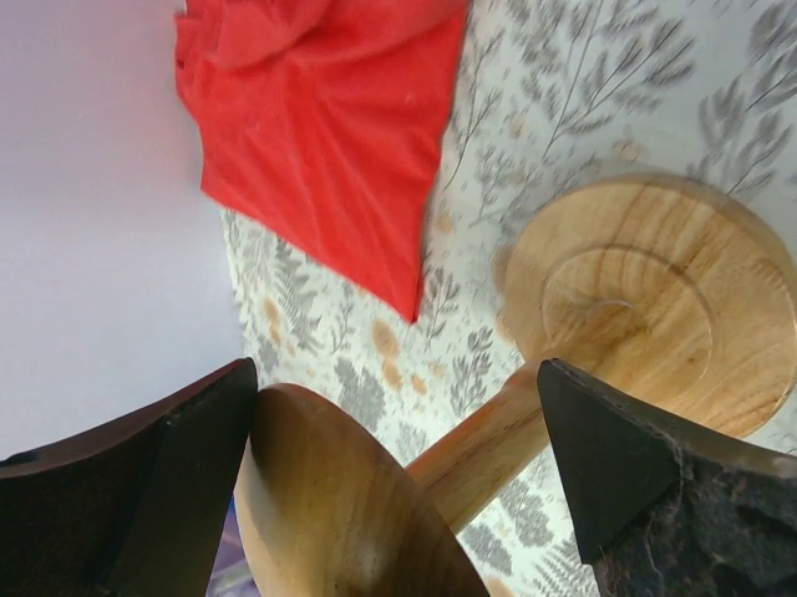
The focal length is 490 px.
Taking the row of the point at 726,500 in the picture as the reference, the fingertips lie above it.
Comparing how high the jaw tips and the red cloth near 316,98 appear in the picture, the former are lower.
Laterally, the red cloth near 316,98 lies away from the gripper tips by 0.07m left.
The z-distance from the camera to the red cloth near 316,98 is 0.39m.
